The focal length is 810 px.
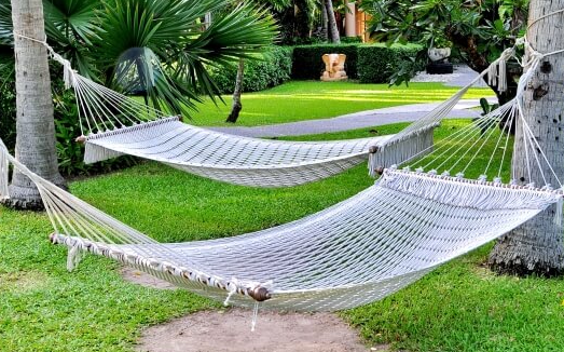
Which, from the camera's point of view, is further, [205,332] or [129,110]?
[129,110]

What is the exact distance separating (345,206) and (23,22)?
2.72 metres

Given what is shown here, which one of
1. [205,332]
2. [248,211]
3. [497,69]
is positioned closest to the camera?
[205,332]

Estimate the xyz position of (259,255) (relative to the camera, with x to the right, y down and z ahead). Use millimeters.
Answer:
(-79, 278, 2835)

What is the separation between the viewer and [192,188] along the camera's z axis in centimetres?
610

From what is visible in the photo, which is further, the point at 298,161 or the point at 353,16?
the point at 353,16

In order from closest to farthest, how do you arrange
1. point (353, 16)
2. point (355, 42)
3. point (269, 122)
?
point (269, 122) → point (355, 42) → point (353, 16)

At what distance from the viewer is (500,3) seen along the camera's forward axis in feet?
19.4

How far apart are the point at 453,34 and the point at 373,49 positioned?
9.33m

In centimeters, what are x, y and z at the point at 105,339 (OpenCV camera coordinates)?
(-70, 65, 321)

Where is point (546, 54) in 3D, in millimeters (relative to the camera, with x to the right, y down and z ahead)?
(1191, -547, 3605)

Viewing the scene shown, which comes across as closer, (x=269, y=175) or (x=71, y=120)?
(x=269, y=175)

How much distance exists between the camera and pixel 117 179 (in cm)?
642

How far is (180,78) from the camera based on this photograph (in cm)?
636

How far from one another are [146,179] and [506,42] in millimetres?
2934

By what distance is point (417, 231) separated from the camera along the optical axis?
9.80ft

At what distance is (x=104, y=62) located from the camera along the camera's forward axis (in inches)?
239

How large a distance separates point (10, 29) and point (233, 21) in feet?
5.34

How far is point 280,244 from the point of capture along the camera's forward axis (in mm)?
2946

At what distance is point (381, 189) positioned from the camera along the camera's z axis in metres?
3.32

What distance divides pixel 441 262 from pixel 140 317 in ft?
5.09

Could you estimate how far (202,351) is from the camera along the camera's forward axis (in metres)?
3.15

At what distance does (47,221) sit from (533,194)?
3.17 m
